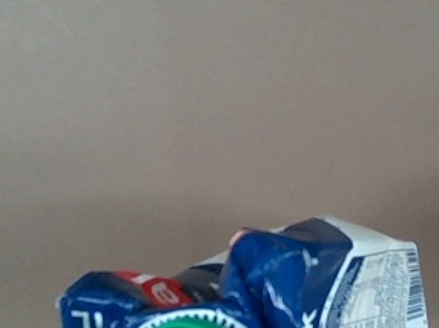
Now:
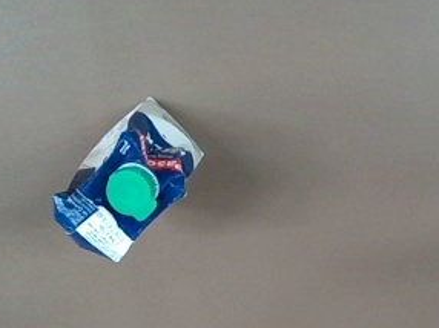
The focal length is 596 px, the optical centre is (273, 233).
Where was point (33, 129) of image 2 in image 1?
[81, 158]
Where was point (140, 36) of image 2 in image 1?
[224, 31]
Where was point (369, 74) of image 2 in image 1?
out of view
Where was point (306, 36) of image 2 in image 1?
out of view
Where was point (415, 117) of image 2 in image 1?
out of view
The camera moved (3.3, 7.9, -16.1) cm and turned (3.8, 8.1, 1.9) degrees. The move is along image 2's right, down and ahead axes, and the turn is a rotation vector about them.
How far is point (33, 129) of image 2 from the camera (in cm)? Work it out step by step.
Match in image 1: (81, 158)
Lens distortion: small
Without the rotation = (81, 158) rotated by (-3.8, -8.1, -1.9) degrees = (-18, 203)
Shift in y = 203 − 129 = 74 px
Pixels from centre = 203 − 233 = -30 px
Depth = (focal length × move down − pixels from centre × move ahead) / shift = (596 × 7.9 − (-30) × (-16.1)) / 74 = (4708.4 − 483) / 74 = 4225.4 / 74 = 57.1 cm
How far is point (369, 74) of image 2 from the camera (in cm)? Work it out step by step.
Match in image 1: out of view, so can't triangulate
Depth by eye ≈ 56.6 cm
